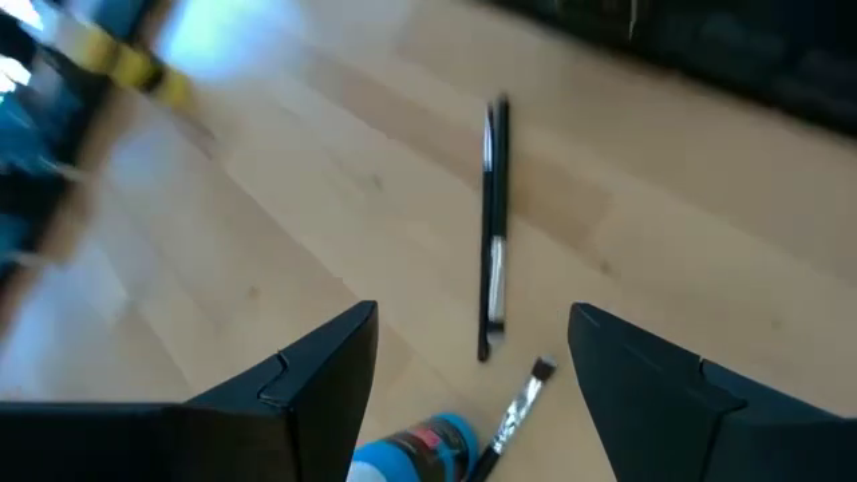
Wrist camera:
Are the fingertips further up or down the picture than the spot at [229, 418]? up
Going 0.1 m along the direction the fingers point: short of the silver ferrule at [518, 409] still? no
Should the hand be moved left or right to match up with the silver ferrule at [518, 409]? right
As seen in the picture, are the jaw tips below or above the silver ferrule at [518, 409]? above
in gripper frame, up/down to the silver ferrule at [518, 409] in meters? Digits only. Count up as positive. -0.093
